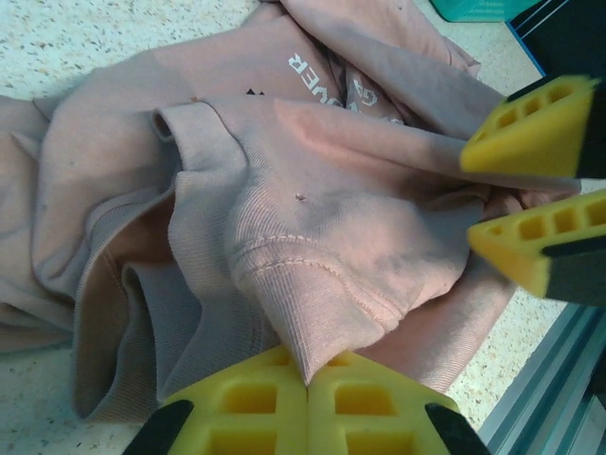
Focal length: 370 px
Of the ribbed hem near x=308, y=327 and the spot at x=17, y=57, the one nearer the lens is the ribbed hem near x=308, y=327.
The distance between the lens and the spot at x=510, y=337 is 0.284 m.
From the lens, the spot at x=347, y=63 is about 0.283 m away.
The estimated depth of the spot at x=122, y=178 from the camera is 0.155 m.
Between the spot at x=396, y=404 and the spot at x=602, y=285, the one that lies farther from the camera is the spot at x=602, y=285.
